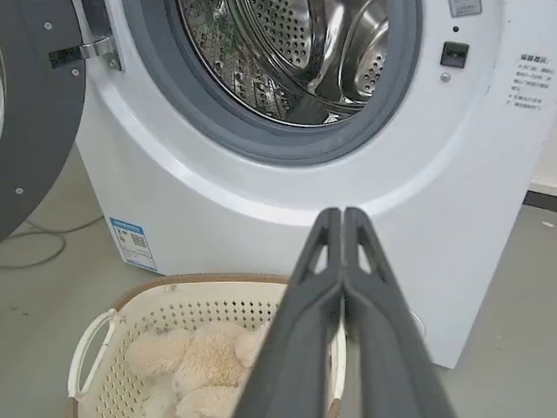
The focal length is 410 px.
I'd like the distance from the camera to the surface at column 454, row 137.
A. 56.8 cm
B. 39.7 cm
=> B
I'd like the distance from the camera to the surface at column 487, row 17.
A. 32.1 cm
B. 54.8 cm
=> A
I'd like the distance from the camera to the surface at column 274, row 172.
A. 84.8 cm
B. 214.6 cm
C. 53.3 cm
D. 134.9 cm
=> C
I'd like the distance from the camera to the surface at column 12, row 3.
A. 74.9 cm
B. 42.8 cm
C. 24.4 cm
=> B
